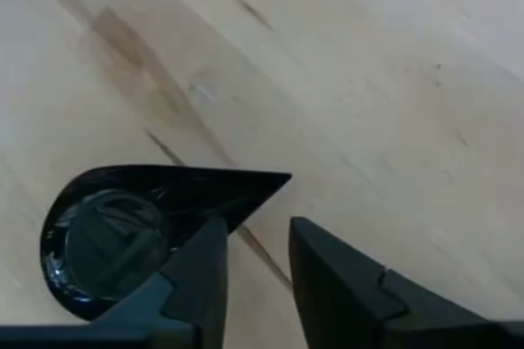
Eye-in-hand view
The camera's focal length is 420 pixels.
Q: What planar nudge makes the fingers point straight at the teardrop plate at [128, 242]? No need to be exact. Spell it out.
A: left by forty-two millimetres / down by eleven millimetres
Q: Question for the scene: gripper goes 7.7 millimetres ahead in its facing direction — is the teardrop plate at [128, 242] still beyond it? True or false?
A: true
